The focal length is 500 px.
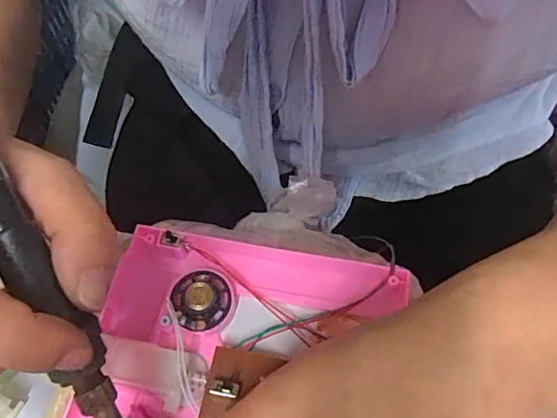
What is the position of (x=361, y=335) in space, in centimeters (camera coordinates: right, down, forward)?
(2.6, 4.0, 16.0)

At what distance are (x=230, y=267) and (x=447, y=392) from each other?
0.408 ft

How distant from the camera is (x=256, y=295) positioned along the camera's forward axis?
0.238m

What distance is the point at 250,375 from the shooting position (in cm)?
21.1

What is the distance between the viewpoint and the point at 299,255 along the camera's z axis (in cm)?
24.4

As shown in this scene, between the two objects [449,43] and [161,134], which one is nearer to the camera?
[449,43]

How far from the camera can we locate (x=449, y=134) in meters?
0.347

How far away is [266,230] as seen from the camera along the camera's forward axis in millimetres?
254

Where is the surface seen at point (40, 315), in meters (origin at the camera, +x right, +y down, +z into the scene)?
(-0.069, 0.031, 0.143)

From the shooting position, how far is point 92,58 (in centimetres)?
64.1

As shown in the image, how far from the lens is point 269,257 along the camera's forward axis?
0.243 metres

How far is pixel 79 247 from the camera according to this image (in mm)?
164

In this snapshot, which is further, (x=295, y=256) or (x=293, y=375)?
(x=295, y=256)

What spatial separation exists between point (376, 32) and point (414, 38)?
0.69 inches

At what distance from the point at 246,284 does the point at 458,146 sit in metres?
0.204

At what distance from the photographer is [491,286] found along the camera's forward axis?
16.5cm

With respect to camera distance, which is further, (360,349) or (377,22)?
(377,22)

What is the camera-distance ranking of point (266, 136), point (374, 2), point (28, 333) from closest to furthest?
point (28, 333), point (374, 2), point (266, 136)

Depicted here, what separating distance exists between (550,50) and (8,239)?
0.247m

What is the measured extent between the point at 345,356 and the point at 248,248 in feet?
0.324

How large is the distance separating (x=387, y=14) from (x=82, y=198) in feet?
0.489

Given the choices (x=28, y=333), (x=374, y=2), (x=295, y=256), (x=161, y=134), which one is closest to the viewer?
(x=28, y=333)

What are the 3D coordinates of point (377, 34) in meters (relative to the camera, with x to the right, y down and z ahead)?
(0.044, -0.078, 0.225)
